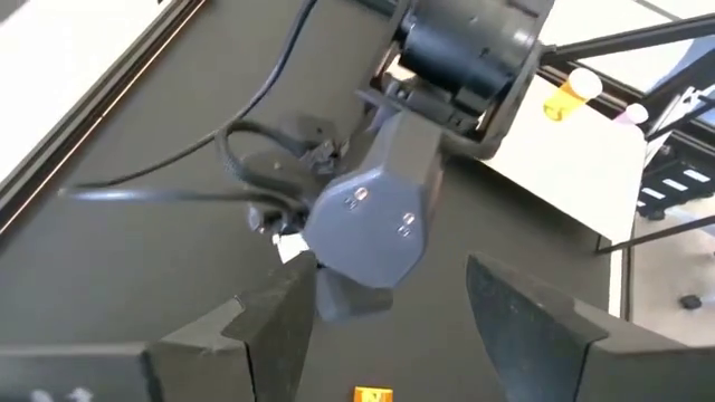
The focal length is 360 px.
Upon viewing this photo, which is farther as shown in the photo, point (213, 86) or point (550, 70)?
point (550, 70)

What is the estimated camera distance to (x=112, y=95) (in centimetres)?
44.0

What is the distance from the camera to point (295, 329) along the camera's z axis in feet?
0.271

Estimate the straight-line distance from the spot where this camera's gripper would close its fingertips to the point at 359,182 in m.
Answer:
0.056

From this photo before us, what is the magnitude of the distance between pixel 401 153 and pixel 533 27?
94 millimetres

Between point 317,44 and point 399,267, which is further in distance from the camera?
point 317,44

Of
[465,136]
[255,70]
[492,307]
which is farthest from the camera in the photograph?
[255,70]

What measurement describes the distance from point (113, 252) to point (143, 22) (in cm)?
31.4

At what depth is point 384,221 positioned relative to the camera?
163 millimetres

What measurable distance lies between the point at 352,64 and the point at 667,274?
1788mm

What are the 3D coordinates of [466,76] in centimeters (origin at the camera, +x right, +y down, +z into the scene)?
(5.4, -6.5, 18.4)

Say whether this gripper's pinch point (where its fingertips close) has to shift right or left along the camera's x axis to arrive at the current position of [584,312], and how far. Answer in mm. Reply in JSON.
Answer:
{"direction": "right", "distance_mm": 32}

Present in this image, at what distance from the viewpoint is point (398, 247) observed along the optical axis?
6.71 inches

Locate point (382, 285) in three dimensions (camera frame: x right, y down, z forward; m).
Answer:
(0.011, 0.042, 0.188)

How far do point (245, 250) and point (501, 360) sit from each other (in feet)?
1.209

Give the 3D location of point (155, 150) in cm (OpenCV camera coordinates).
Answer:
(-24.7, -6.5, 43.3)

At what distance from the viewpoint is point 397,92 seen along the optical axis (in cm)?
19.0

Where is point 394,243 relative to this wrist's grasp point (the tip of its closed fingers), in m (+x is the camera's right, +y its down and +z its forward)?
(0.006, 0.000, 0.060)

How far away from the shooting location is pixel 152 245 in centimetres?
39.5

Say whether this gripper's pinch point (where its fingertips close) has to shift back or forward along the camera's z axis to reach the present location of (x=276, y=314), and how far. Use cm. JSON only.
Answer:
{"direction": "back", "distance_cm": 3.9}

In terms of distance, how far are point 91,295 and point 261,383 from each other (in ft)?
1.316

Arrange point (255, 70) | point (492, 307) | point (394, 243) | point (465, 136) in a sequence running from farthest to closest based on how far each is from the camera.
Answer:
point (255, 70), point (465, 136), point (394, 243), point (492, 307)

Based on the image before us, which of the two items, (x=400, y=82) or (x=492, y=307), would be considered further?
(x=400, y=82)

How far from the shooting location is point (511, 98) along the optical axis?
185 mm

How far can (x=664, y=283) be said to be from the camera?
1557 millimetres

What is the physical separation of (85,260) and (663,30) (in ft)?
2.537

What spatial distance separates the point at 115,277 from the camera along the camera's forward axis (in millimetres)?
376
